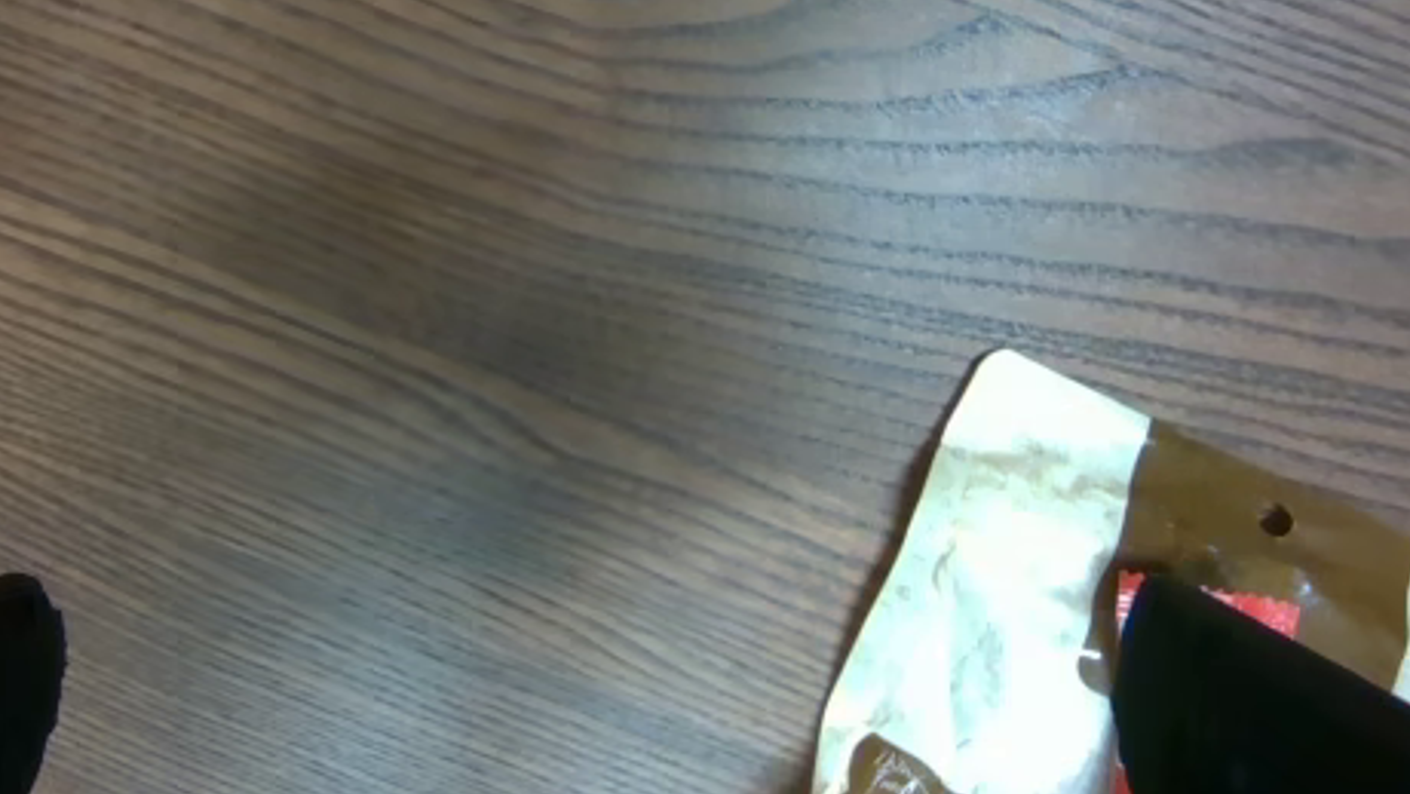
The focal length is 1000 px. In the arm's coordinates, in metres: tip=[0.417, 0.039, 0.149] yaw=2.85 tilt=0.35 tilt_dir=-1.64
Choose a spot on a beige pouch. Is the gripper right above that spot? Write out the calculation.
Beige pouch: pixel (1077, 495)
Where the gripper would land: (620, 347)
Gap right in the image ≈ 0.111 m
Gap up in the image ≈ -0.032 m
Image right, in the arm's axes = (cos(yaw), sin(yaw)) = (cos(2.85), sin(2.85)) = (-0.958, 0.287)
Image up, in the arm's axes = (-sin(yaw), cos(yaw)) = (-0.287, -0.958)
Move = gap right × image right + gap up × image up = 0.111 × (-0.958, 0.287) + (-0.032) × (-0.287, -0.958) = (-0.097, 0.063) m
Target = tip + move = (0.417, 0.039) + (-0.097, 0.063) = (0.320, 0.102) m
Length of the move = √((-0.097)² + 0.063²) = 0.116 m
Lined up (within 0.02 m)? 0.116 ≥ 0.02, so no
